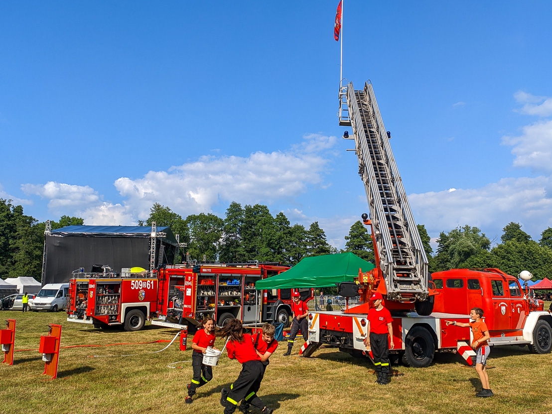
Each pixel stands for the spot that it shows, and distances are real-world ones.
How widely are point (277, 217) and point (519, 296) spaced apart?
5398 centimetres

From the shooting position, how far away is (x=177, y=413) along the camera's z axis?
655cm

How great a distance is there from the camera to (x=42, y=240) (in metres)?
65.2

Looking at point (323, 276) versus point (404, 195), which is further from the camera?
point (323, 276)

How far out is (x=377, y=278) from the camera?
1009cm

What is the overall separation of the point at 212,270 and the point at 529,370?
1063cm

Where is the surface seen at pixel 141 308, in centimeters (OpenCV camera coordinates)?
(-576, 436, 1831)

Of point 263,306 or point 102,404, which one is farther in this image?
point 263,306

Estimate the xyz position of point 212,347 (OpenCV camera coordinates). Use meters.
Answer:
(-1.04, 2.32, 7.03)

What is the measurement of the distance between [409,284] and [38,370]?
8614 mm

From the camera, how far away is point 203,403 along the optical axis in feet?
23.2

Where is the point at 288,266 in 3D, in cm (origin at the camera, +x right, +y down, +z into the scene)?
(58, 284, 2024)

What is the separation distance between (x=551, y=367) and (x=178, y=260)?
144ft

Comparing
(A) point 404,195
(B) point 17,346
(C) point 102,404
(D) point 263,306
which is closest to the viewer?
(C) point 102,404

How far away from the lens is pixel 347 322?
10.1 metres

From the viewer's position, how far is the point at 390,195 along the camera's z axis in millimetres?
11400

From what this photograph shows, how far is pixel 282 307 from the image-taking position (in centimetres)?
1901

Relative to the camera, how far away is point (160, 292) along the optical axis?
18.3 meters

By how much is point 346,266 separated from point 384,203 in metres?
3.54

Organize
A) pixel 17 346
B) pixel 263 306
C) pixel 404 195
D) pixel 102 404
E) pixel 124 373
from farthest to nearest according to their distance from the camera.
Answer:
pixel 263 306
pixel 17 346
pixel 404 195
pixel 124 373
pixel 102 404

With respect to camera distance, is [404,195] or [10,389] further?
[404,195]

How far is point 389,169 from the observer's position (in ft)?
38.9

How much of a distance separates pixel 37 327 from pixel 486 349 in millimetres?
18775
